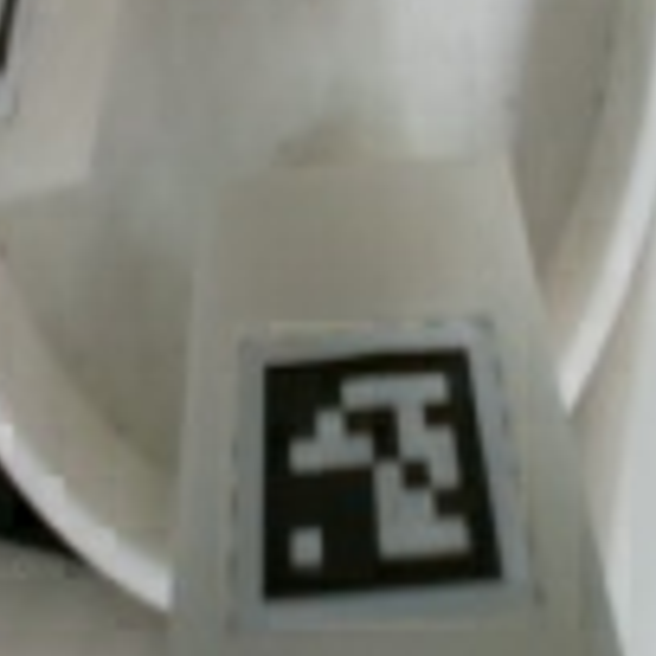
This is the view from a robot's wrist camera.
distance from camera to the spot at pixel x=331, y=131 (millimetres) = 146
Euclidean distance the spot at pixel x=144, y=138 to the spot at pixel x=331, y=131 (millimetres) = 27
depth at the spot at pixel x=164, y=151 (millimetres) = 146
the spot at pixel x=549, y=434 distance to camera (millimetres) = 89
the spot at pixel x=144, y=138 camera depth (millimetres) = 146
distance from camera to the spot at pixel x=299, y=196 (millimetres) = 112
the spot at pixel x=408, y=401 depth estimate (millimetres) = 92
